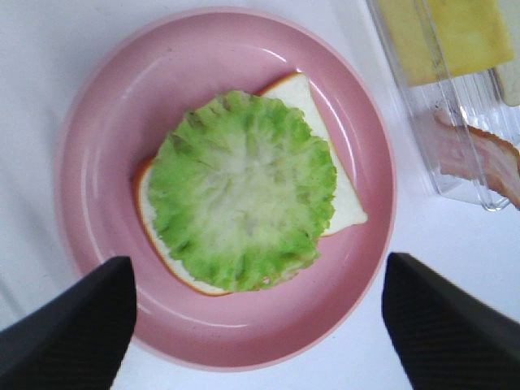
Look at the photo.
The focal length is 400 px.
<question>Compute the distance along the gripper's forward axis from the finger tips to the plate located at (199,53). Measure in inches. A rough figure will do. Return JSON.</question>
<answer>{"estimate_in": 6}</answer>
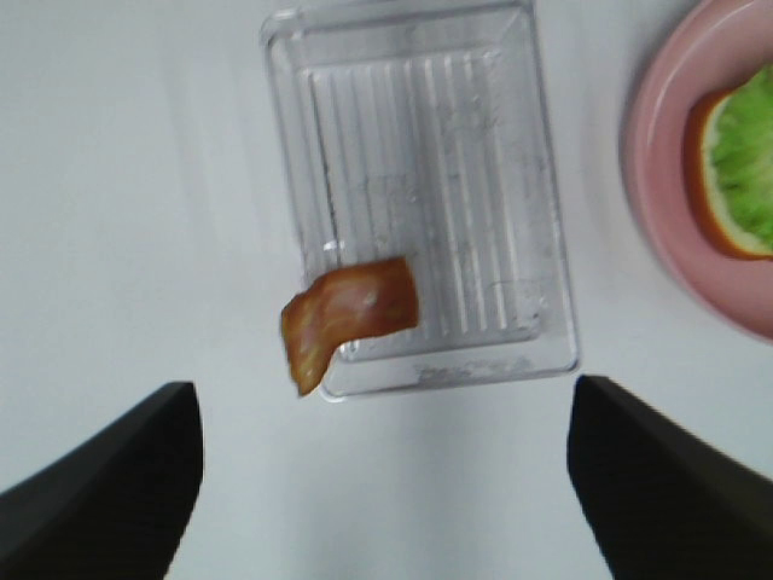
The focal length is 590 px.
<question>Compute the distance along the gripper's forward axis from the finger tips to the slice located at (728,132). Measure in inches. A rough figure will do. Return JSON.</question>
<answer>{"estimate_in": 8}</answer>
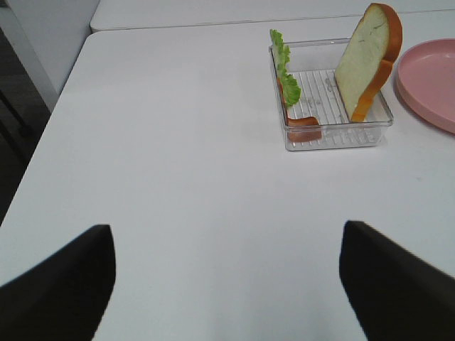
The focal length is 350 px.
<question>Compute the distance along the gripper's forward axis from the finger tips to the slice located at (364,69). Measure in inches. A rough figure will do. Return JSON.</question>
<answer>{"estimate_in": 15}</answer>
